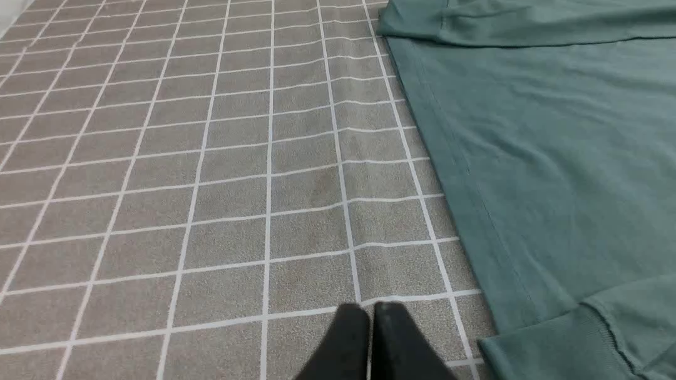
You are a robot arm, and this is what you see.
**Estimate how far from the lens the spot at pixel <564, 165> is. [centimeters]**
About 36.4 centimeters.

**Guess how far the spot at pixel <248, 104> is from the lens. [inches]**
About 18.1 inches.

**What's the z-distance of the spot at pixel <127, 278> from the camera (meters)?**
About 0.319 meters.

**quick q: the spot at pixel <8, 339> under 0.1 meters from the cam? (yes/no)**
No.

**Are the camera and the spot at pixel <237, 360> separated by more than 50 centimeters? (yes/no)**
No.

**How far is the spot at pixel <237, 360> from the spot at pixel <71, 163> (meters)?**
About 0.224 meters.

